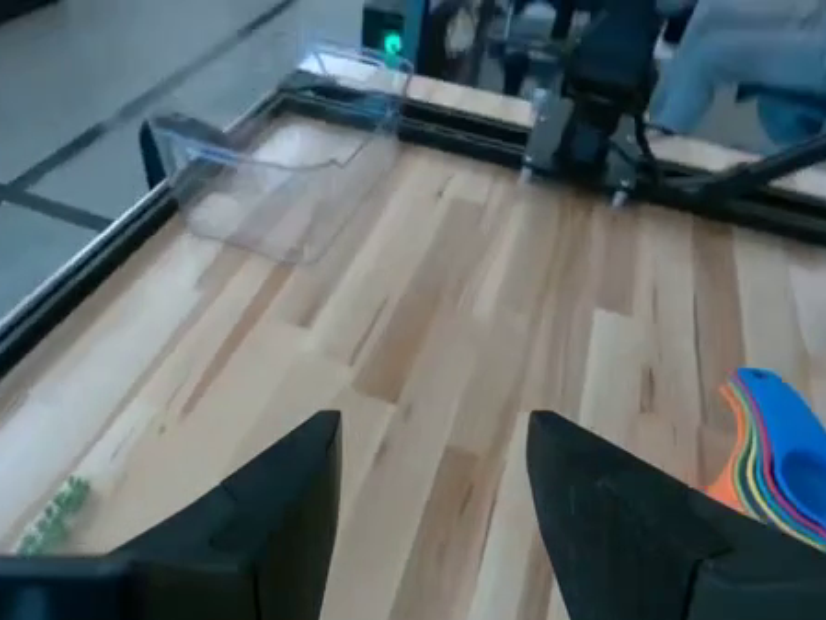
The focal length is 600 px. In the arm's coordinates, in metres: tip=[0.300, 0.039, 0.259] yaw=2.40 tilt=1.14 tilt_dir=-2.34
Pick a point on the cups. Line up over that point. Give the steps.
Cups: pixel (799, 481)
Where the gripper would land: below the picture
Error right in the picture ≈ 0.244 m
Error up in the picture ≈ 0.122 m
Picture right, in the arm's axes = (cos(yaw), sin(yaw)) = (cos(2.40), sin(2.40)) = (-0.737, 0.675)
Picture up, in the arm's axes = (-sin(yaw), cos(yaw)) = (-0.675, -0.737)
Move = error right × picture right + error up × picture up = 0.244 × (-0.737, 0.675) + 0.122 × (-0.675, -0.737) = (-0.262, 0.075) m
Target = tip + move = (0.300, 0.039) + (-0.262, 0.075) = (0.038, 0.114) m
Length of the move = √((-0.262)² + 0.075²) = 0.273 m
Already lined up (within 0.02 m)? 0.273 ≥ 0.02, so no
